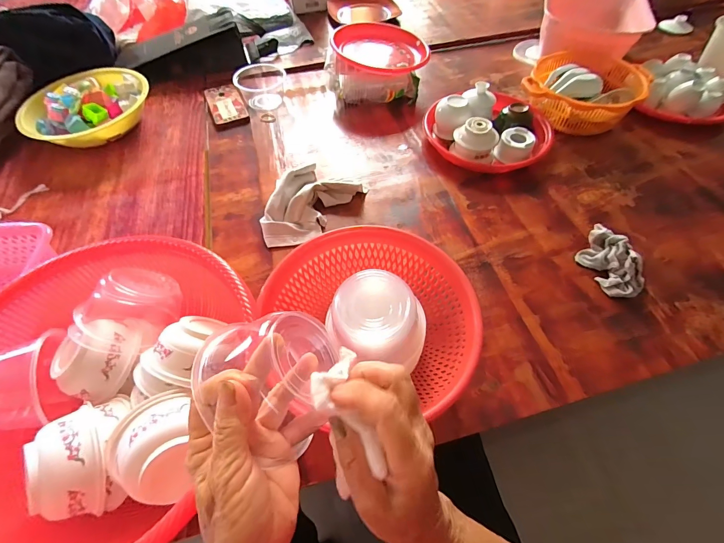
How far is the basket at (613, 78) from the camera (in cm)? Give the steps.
Edges: (521, 84), (650, 84)
Real span ≈ 27.4 cm
Span in the image = 650 - 521 = 129 px
Focal length ≈ 340 px
Distance from the camera = focal length * real span / span in the image = 340 * 27.4 / 129 = 72.2 cm
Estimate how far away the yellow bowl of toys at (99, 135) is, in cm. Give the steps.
Edges: (15, 125), (148, 92)
Real span ≈ 29.7 cm
Span in the image = sqrt((148 - 15)^2 + (125 - 92)^2) = 137 px
Distance from the camera = focal length * real span / span in the image = 340 * 29.7 / 137 = 73.7 cm
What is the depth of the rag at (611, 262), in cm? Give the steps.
Edges: (588, 234), (641, 292)
Real span ≈ 11.8 cm
Span in the image = sqrt((641 - 588)^2 + (292 - 234)^2) = 79 px
Distance from the camera = focal length * real span / span in the image = 340 * 11.8 / 79 = 50.8 cm
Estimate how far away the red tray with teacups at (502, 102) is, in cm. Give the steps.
Edges: (428, 142), (551, 126)
Real span ≈ 24.6 cm
Span in the image = sqrt((551 - 428)^2 + (142 - 126)^2) = 124 px
Distance from the camera = focal length * real span / span in the image = 340 * 24.6 / 124 = 67.5 cm
